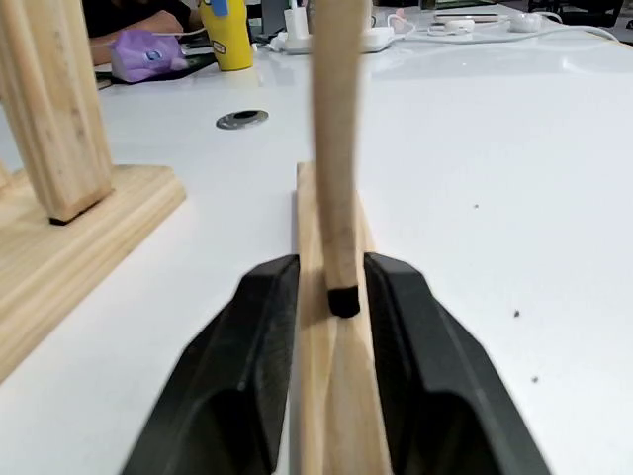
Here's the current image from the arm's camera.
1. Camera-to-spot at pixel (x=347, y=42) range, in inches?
2.4 inches
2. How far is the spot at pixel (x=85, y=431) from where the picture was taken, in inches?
4.2 inches
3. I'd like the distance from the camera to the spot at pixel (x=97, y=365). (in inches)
5.0 inches
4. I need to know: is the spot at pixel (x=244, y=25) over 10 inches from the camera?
yep
